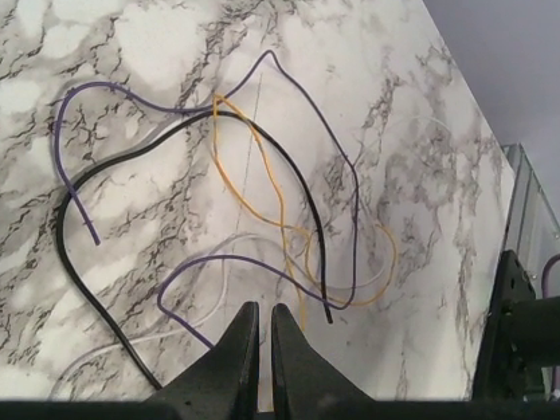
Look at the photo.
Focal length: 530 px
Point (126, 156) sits 0.24 m from the camera.
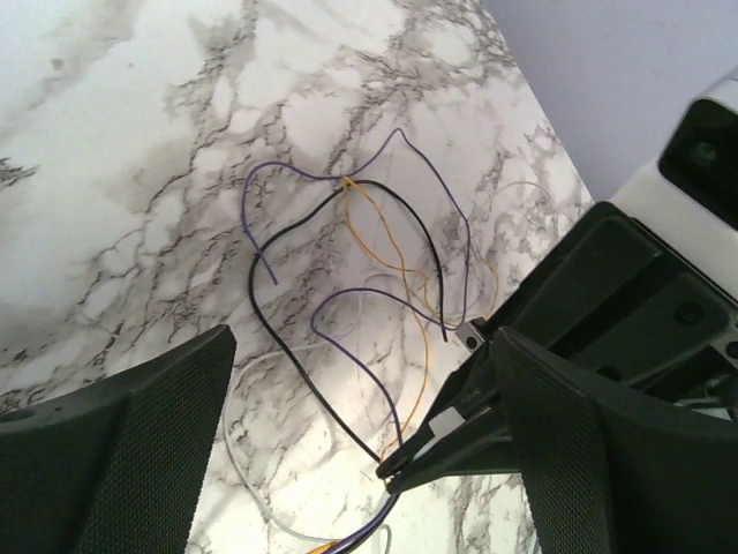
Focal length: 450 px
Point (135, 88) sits 0.23 m from the camera.
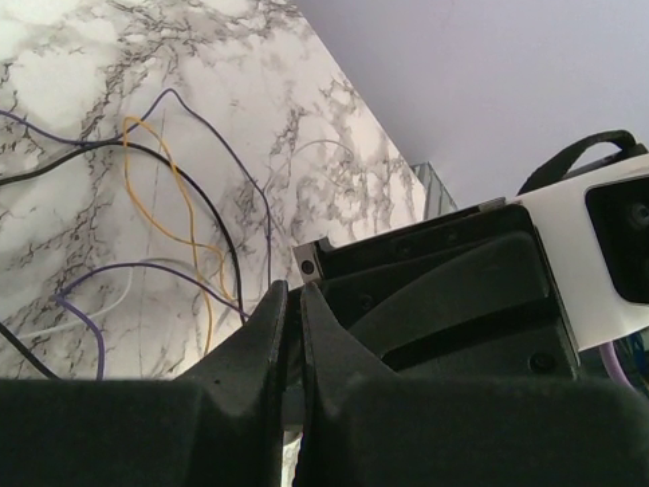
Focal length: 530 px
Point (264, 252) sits 0.37 m from the camera.
